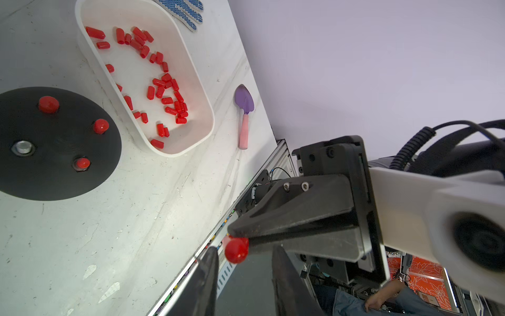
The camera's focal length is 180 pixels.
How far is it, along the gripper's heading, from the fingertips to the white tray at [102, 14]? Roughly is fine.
Moving straight along its axis, the tool tip reaches the level of the white tray at [102, 14] after 28 cm.
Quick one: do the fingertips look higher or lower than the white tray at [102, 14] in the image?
The fingertips are lower in the image.
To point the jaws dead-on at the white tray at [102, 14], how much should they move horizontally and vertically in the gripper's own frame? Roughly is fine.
The sideways and vertical offset from the gripper's axis to the white tray at [102, 14] is 23 cm to the left and 15 cm up.
